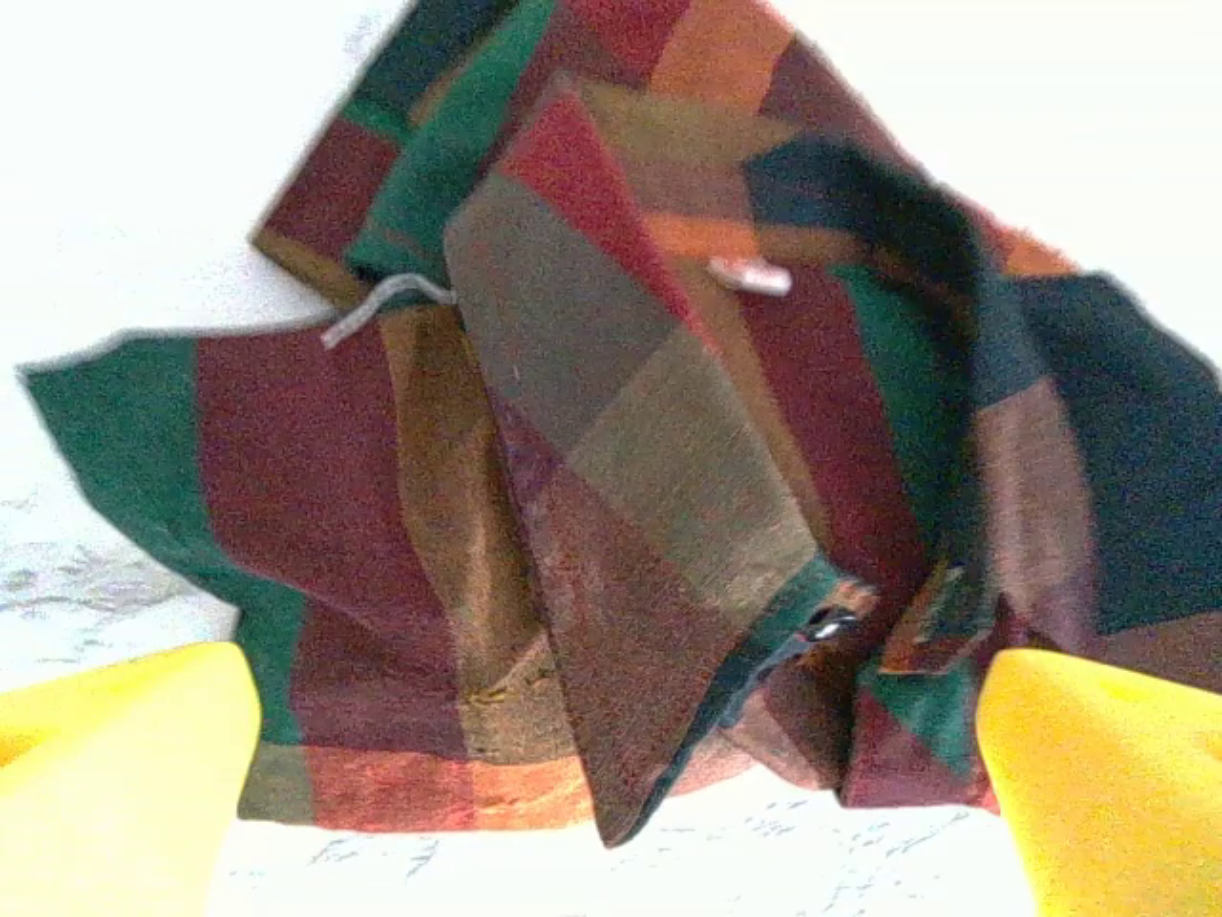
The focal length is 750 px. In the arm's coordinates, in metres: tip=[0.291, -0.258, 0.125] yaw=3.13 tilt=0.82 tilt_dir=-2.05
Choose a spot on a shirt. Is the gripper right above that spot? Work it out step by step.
Shirt: pixel (648, 440)
Where the gripper would land: (427, 640)
Gap right in the image ≈ 0.025 m
Gap up in the image ≈ 0.042 m
Image right, in the arm's axes = (cos(yaw), sin(yaw)) = (cos(3.13), sin(3.13)) = (-1.000, 0.012)
Image up, in the arm's axes = (-sin(yaw), cos(yaw)) = (-0.012, -1.000)
Move = gap right × image right + gap up × image up = 0.025 × (-1.000, 0.012) + 0.042 × (-0.012, -1.000) = (-0.026, -0.042) m
Goal = tip + move = (0.291, -0.258) + (-0.026, -0.042) = (0.265, -0.300) m
Length of the move = √((-0.026)² + (-0.042)²) = 0.049 m
Lined up (within 0.02 m)? 0.049 ≥ 0.02, so no
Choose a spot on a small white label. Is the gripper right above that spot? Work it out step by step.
Small white label: pixel (755, 277)
Where the gripper would land: (427, 640)
Gap right in the image ≈ 0.067 m
Gap up in the image ≈ 0.093 m
Image right, in the arm's axes = (cos(yaw), sin(yaw)) = (cos(3.13), sin(3.13)) = (-1.000, 0.012)
Image up, in the arm's axes = (-sin(yaw), cos(yaw)) = (-0.012, -1.000)
Move = gap right × image right + gap up × image up = 0.067 × (-1.000, 0.012) + 0.093 × (-0.012, -1.000) = (-0.068, -0.092) m
Goal = tip + move = (0.291, -0.258) + (-0.068, -0.092) = (0.223, -0.350) m
Length of the move = √((-0.068)² + (-0.092)²) = 0.114 m
Lined up (within 0.02 m)? 0.114 ≥ 0.02, so no
